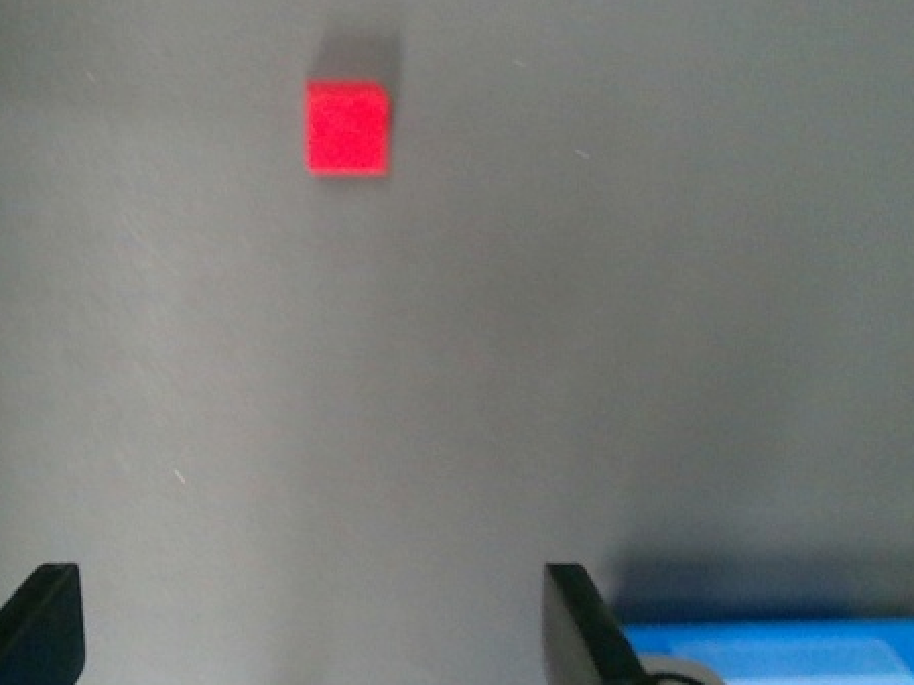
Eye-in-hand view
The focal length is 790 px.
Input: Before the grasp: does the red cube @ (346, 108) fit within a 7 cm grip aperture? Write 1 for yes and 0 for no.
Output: 1
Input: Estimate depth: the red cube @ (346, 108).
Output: Roughly 35.9 cm.
